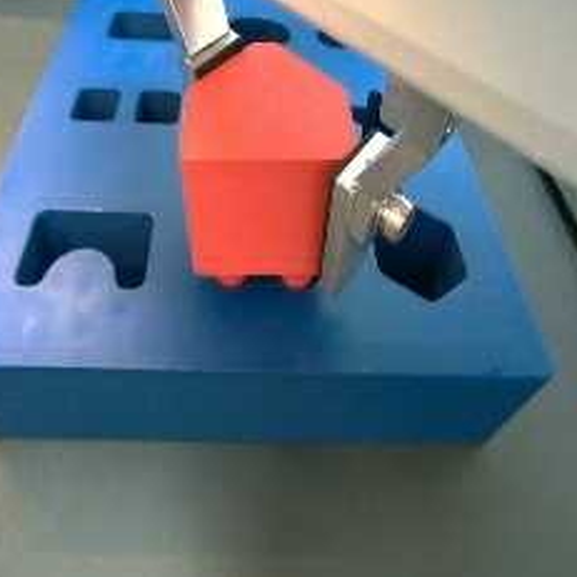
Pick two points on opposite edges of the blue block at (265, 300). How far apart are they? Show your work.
Actual size ≈ 23.3 cm
Opposite edges: (2, 180), (513, 413)
Size in the image = sqrt((513 - 2)^2 + (413 - 180)^2) = 562 px
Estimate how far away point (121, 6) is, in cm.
25.3
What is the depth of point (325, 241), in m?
0.127
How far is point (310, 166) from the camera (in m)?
0.114
